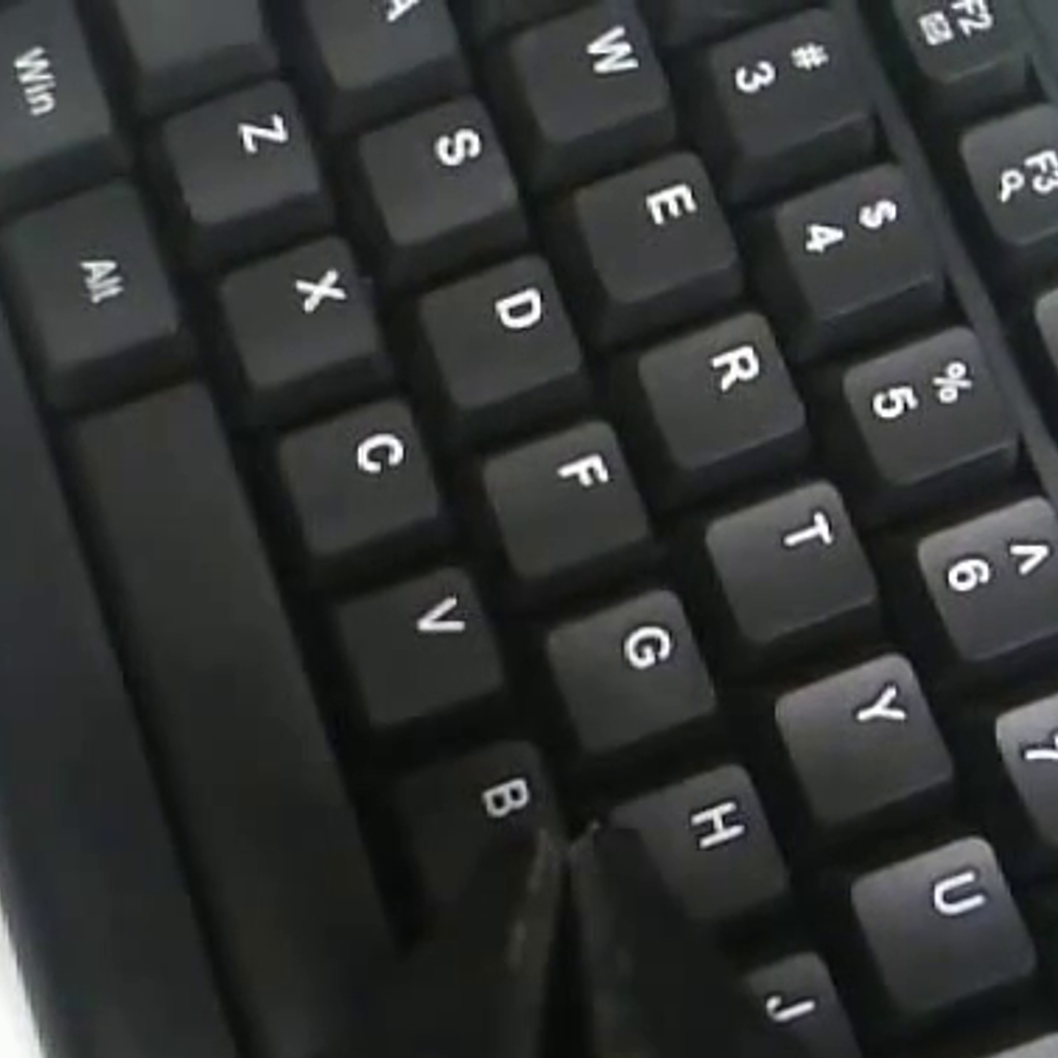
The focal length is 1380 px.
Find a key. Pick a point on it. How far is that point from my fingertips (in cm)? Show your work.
Where the fingertips would meet: pixel (564, 1001), depth: about 12.0 cm
Key: pixel (85, 272), depth: about 14.9 cm
Forward = object depth - fingertip depth = 14.9 - 12.0 = 2.9 cm
Right of the fingertips: about -5.1 cm
Down from the fingertips: about -7.0 cm
Total distance = sqrt(forward^2 + right^2 + down^2) = sqrt(2.9^2 + (-5.1)^2 + (-7.0)^2) = 9.1 cm
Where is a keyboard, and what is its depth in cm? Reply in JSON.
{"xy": [757, 432], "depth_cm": 14.3}
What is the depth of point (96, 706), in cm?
14.3
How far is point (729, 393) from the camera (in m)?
0.144
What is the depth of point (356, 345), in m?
0.146
